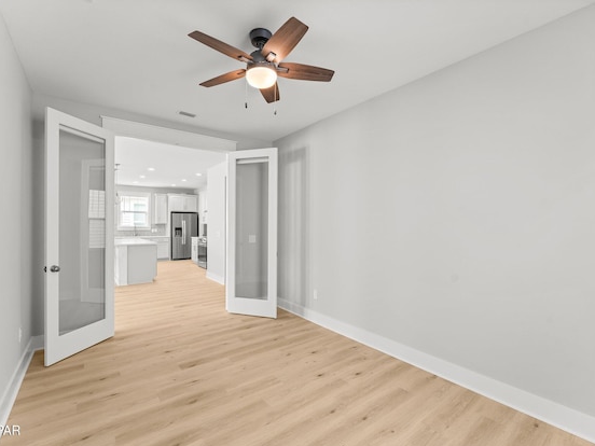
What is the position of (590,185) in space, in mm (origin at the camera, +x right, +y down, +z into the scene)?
(1884, -241, 1925)

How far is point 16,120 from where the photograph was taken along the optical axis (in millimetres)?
2330

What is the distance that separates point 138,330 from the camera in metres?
3.51

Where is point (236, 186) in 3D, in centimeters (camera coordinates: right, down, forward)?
(-92, -55, 431)

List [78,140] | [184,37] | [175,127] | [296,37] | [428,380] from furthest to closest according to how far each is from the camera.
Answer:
[175,127] → [78,140] → [428,380] → [184,37] → [296,37]

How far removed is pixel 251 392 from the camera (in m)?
2.28

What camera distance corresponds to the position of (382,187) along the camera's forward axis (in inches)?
125

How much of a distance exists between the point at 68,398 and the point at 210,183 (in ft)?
17.9

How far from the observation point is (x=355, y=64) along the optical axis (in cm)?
255

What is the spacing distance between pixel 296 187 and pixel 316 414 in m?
2.95

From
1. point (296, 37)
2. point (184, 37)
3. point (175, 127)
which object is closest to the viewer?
point (296, 37)

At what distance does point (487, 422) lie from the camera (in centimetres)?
202

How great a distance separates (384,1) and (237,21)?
0.98 meters

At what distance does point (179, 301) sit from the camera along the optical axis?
16.1ft

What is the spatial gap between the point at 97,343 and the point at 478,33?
179 inches

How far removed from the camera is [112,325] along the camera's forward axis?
10.8ft

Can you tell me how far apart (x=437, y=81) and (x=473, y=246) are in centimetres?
153

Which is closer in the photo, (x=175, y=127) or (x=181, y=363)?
(x=181, y=363)

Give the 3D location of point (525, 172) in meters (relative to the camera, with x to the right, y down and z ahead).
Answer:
(1.68, -0.37, 2.19)

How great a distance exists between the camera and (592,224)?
1914 mm

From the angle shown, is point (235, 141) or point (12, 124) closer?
point (12, 124)

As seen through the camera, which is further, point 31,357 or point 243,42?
point 31,357

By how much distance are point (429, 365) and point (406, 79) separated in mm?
2721
